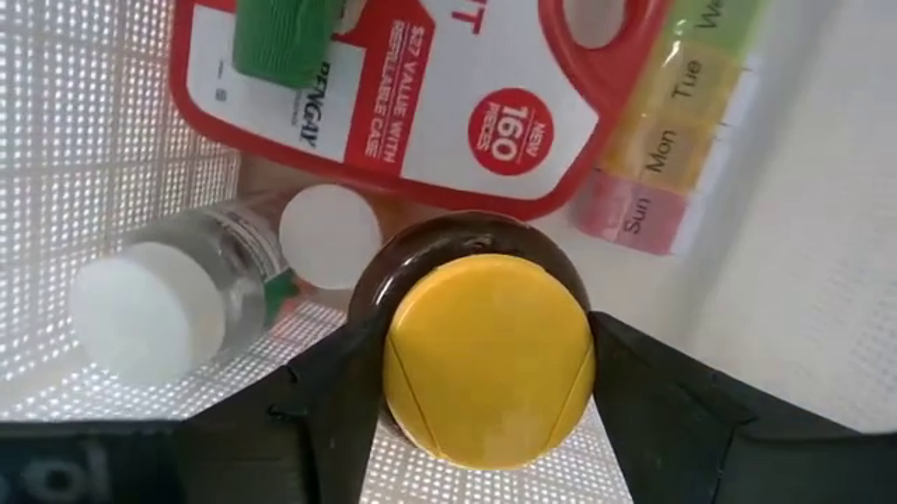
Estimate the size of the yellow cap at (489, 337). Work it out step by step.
True size ≈ 4.5 cm
Edge pixels: (489, 255), (489, 468)
Apparent size = 468 - 255 = 213 px
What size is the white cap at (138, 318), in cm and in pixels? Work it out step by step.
True size ≈ 4.7 cm
Edge pixels: (85, 349), (211, 277)
Apparent size = √((211 - 85)² + (349 - 277)²) = 145 px
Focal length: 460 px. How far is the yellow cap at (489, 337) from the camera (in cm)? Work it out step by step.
Distance from the camera = focal length · true size / apparent size = 460 · 4.5 / 213 = 9.7 cm
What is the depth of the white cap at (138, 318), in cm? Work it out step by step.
Distance from the camera = focal length · true size / apparent size = 460 · 4.7 / 145 = 14.9 cm
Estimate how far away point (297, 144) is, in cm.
16.4
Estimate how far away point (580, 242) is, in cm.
22.9
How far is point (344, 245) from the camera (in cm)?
18.9
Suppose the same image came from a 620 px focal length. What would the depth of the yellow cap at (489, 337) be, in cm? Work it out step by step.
Distance from the camera = focal length · true size / apparent size = 620 · 4.5 / 213 = 13.1 cm
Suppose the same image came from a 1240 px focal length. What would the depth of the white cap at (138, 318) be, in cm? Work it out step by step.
Distance from the camera = focal length · true size / apparent size = 1240 · 4.7 / 145 = 40.2 cm
